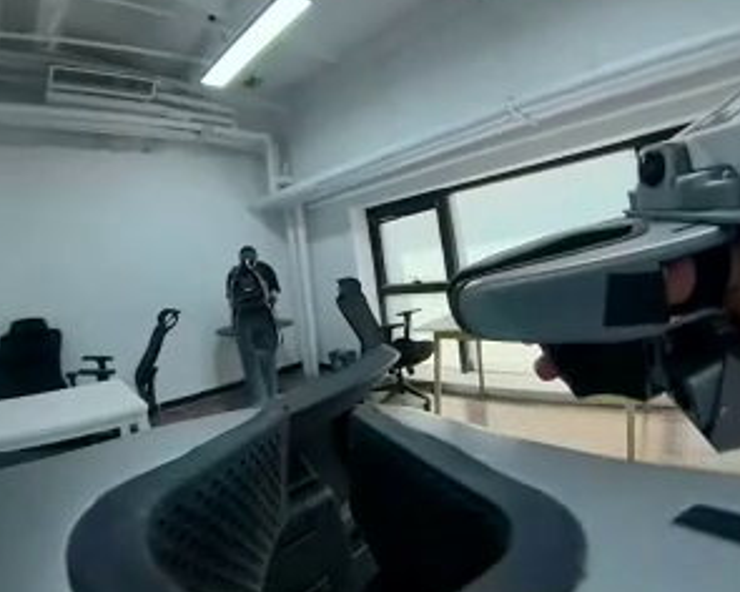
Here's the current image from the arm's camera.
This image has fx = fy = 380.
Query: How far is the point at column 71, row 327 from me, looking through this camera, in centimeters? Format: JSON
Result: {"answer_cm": 247.8}
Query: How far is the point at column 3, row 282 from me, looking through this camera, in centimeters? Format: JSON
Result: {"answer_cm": 209.4}
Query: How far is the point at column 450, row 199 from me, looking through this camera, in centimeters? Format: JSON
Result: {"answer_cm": 314.5}
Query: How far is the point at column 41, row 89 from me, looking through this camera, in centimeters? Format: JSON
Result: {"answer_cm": 213.9}
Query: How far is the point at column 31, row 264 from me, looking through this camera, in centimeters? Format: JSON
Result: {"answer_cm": 224.4}
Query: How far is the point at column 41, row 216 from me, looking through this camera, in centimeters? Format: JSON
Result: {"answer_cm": 228.7}
